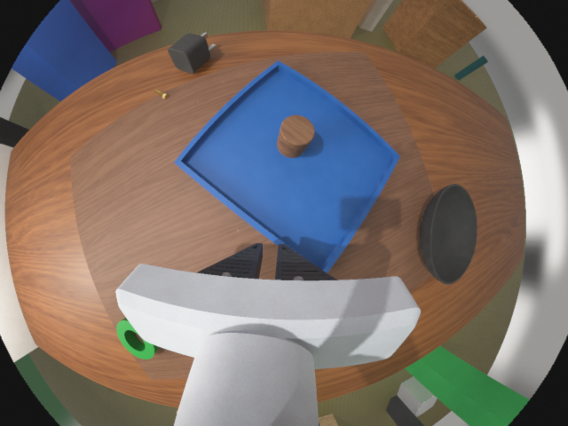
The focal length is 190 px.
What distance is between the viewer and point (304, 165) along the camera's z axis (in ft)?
0.625

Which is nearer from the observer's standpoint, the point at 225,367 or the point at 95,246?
the point at 225,367

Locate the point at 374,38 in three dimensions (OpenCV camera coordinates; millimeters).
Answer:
(740, -1432, 987)

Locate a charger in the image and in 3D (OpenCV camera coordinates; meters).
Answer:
(191, 52), at (-0.104, -0.180, 0.144)

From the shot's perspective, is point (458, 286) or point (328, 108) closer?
point (328, 108)

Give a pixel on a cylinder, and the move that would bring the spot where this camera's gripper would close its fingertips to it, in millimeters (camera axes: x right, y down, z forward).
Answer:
(295, 136), offset (19, -91, 15)

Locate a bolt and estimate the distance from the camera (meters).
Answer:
[161, 94], 0.169 meters

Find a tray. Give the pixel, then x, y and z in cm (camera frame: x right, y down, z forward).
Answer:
(302,185), at (1.8, -2.7, 19.0)

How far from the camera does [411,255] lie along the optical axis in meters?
0.209

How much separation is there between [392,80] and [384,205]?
207 millimetres

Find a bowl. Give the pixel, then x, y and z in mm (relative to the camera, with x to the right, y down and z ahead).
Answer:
(448, 233), at (250, 32, 215)

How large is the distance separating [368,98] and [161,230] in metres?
0.298

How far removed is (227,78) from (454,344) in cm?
248.6

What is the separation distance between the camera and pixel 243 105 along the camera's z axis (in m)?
0.184

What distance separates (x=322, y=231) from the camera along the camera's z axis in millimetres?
191

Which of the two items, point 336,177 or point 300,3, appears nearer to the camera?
point 336,177

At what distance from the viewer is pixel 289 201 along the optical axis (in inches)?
7.39

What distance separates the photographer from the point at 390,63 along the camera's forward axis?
0.219m

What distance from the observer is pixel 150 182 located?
172 millimetres

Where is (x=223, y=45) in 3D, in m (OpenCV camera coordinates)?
(-0.084, -0.232, 0.185)

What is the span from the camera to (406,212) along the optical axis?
0.209 meters

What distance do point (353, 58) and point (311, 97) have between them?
0.121 m
